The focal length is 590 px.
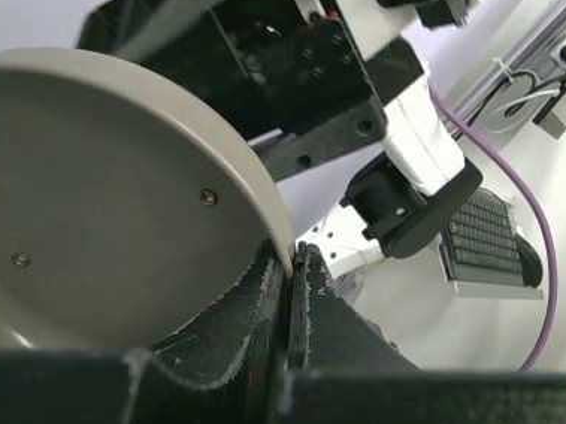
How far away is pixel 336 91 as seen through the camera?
0.276 m

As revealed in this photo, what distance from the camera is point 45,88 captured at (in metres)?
0.137

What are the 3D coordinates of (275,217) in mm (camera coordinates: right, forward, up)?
(-1, 129, -1)

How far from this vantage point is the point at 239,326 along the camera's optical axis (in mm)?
91

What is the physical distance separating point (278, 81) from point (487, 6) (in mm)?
668

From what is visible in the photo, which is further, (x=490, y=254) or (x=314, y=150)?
(x=490, y=254)

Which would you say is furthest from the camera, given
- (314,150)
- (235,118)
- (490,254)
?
(490,254)

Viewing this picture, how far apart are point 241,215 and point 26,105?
58mm

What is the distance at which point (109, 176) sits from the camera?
0.151 m

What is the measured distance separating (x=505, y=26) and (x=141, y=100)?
2.820 ft

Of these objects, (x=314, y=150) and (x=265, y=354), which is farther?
(x=314, y=150)

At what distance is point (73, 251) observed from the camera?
0.168 meters

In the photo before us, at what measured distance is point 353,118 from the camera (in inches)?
10.54

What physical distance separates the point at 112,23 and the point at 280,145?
0.300 feet

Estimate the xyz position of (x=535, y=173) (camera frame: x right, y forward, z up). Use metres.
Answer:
(0.440, 0.991, 0.066)

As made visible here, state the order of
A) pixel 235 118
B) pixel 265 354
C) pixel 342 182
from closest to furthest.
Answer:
pixel 265 354, pixel 235 118, pixel 342 182

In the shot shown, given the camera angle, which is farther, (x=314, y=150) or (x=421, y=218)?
(x=421, y=218)

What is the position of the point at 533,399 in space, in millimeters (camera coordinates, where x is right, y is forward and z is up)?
(14, 31, -10)

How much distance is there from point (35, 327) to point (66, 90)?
0.270 ft

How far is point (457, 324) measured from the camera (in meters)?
1.211

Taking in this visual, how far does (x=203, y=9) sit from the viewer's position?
0.235m

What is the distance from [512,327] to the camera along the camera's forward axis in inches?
49.07
